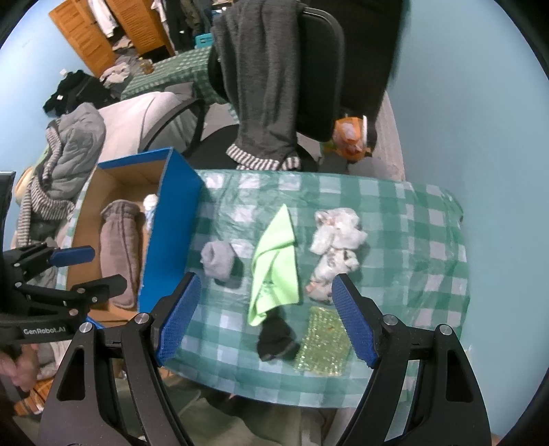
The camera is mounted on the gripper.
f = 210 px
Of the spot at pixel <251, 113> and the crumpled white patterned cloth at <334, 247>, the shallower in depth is the crumpled white patterned cloth at <334, 247>.
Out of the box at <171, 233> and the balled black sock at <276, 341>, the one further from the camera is the box.
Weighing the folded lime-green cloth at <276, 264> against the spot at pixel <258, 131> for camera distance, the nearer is the folded lime-green cloth at <276, 264>.
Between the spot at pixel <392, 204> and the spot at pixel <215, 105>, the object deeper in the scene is the spot at pixel <215, 105>.
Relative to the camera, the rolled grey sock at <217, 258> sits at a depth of 29.8 centimetres.
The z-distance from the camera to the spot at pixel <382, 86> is 74.5 centimetres.
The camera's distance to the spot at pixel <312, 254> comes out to 31.7 centimetres.
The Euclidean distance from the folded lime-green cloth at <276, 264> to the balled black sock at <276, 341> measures 11.1 centimetres.
